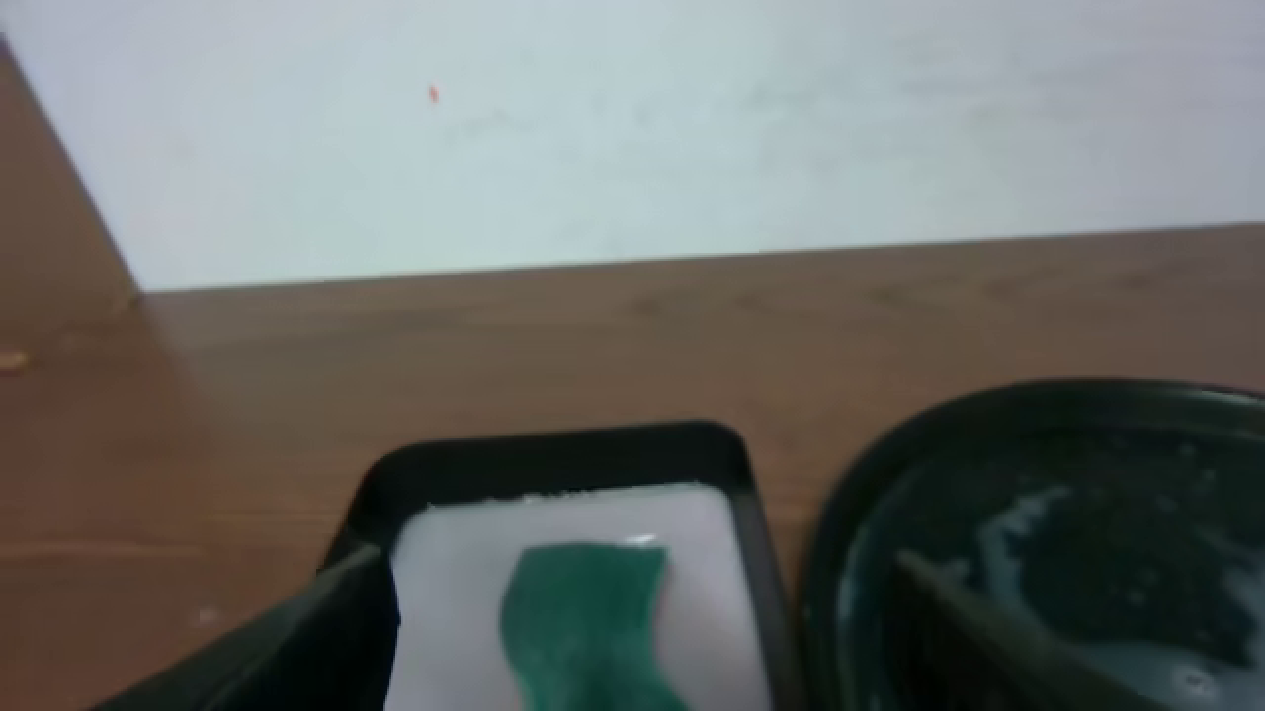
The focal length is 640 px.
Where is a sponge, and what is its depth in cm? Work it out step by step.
Pixel: (578, 605)
Opposite edges: (501, 627), (651, 627)
Apparent span = 651 - 501 = 150 px
Physical span ≈ 5.9 cm
Distance from the camera = focal length * physical span / apparent span = 640 * 5.9 / 150 = 25.2 cm
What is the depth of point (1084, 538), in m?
0.29
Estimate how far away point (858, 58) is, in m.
0.52
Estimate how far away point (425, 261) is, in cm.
61.5
